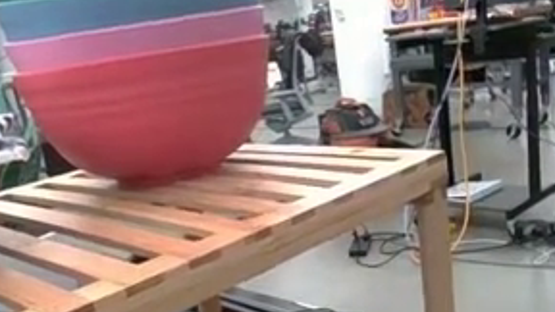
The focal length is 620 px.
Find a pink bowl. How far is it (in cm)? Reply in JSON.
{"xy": [106, 45], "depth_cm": 28.8}
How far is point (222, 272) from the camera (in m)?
0.244
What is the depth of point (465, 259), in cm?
245.3
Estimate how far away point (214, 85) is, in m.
0.318
